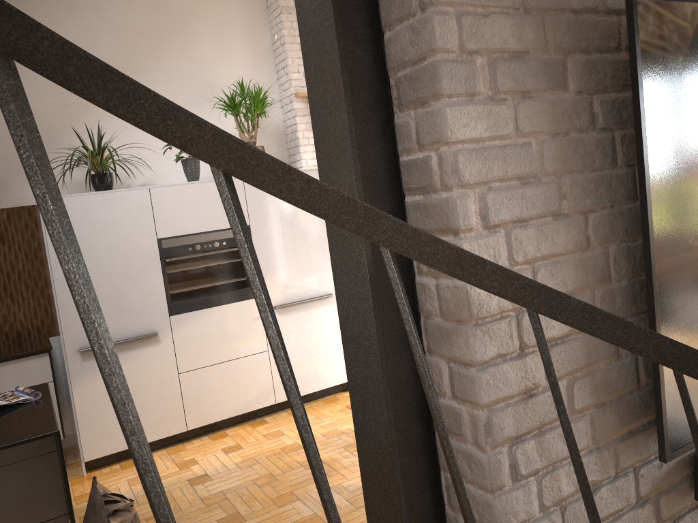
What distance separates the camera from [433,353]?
3.49 feet

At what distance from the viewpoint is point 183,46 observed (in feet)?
17.9

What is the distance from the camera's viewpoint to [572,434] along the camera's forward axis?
36.0 inches

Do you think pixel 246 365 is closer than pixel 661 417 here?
No

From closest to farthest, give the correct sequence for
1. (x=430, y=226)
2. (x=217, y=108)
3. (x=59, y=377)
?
(x=430, y=226), (x=59, y=377), (x=217, y=108)

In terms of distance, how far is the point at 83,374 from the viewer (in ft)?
14.1

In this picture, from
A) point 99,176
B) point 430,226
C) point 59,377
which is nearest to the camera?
point 430,226

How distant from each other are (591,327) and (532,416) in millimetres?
210

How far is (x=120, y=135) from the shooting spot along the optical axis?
518 cm

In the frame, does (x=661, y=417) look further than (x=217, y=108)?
No

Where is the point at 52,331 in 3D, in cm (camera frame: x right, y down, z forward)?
(-242, 78, 491)

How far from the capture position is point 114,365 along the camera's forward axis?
0.62 m

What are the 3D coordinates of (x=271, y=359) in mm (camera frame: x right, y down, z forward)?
(-640, 1022, 4998)

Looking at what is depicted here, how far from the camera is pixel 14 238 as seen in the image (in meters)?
4.79

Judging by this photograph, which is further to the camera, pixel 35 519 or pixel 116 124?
pixel 116 124

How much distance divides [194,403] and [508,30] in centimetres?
429

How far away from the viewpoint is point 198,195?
472cm

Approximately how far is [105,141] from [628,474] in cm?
491

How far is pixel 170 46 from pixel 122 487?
3642 millimetres

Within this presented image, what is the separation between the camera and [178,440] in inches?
185

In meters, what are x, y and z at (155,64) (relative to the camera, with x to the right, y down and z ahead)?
(-1.71, -1.52, 5.33)

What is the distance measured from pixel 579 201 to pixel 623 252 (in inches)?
6.0

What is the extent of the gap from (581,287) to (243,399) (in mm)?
4177
